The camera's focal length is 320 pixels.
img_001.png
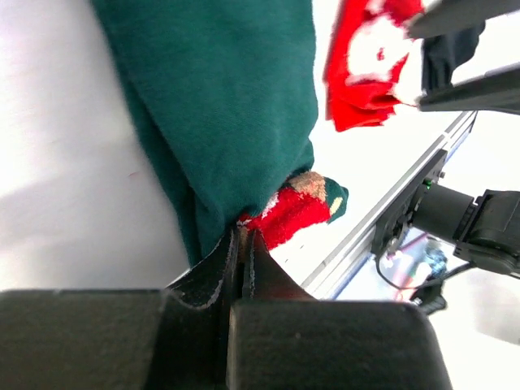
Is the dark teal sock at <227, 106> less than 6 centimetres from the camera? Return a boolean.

false

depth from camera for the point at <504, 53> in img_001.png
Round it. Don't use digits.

fifty centimetres

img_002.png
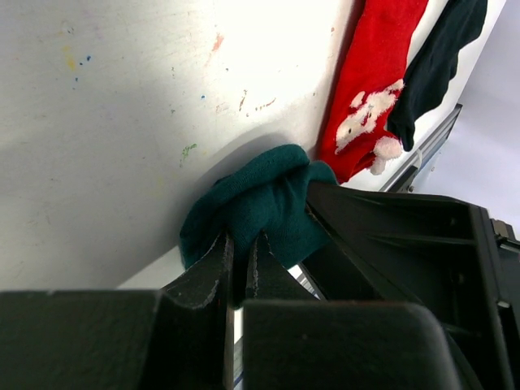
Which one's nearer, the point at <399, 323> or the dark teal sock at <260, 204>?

the point at <399, 323>

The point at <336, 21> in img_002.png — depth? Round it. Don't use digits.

fifteen centimetres

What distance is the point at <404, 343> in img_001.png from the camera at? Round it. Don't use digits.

three centimetres

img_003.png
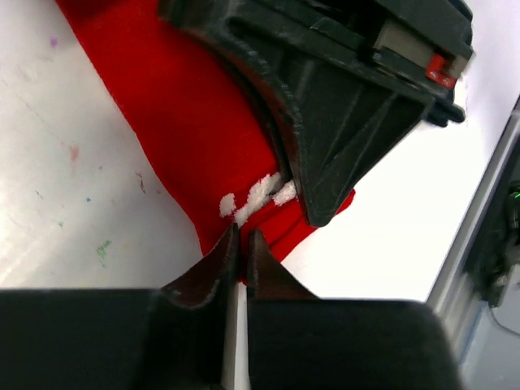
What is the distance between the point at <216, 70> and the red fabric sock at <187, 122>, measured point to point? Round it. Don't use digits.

three centimetres

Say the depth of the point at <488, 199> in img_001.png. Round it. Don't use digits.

thirty-six centimetres

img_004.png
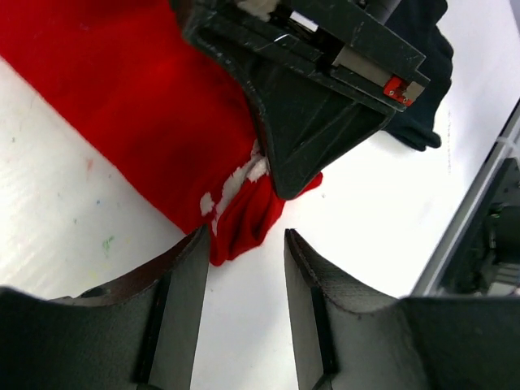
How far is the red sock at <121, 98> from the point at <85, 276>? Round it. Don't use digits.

nine centimetres

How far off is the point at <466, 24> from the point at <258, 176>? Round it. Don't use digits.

thirty-two centimetres

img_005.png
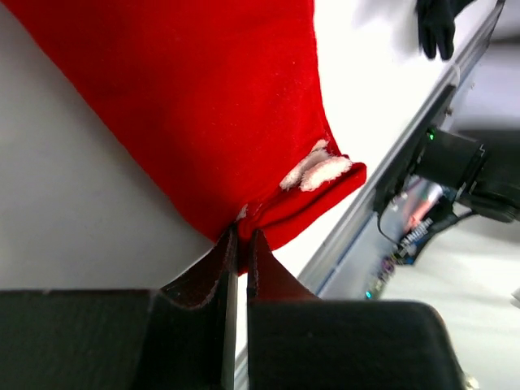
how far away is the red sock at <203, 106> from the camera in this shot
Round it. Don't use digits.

nine centimetres

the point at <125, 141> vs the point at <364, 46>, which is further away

the point at <364, 46>

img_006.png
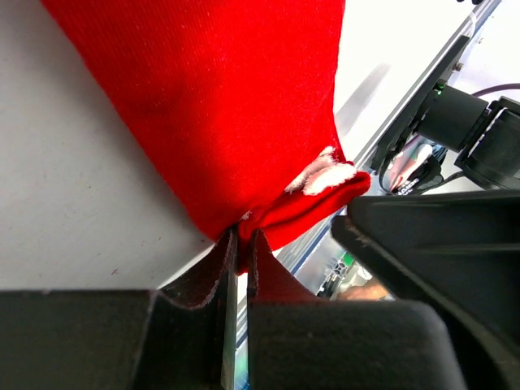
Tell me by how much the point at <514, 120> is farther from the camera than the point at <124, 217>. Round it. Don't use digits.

twenty-two centimetres

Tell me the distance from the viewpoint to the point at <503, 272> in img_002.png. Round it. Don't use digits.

thirteen centimetres

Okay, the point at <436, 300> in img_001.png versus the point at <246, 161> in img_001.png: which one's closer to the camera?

the point at <246, 161> in img_001.png

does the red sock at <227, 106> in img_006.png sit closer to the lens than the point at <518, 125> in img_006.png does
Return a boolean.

true

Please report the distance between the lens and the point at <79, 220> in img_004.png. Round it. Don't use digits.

fifteen centimetres

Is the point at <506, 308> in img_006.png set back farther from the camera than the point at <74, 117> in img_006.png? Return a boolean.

true

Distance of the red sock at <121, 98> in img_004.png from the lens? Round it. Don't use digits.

fifteen centimetres

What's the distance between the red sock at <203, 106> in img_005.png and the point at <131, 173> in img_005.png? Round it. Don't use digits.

three centimetres

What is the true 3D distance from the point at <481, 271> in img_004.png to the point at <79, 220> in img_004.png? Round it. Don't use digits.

thirty-seven centimetres

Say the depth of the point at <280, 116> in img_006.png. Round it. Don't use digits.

eleven centimetres

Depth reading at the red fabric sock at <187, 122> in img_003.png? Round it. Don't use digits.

fourteen centimetres

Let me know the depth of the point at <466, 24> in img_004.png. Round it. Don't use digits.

thirty-four centimetres

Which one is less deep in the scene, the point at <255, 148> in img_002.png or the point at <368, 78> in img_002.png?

the point at <255, 148> in img_002.png

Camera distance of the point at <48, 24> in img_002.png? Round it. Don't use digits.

seven centimetres

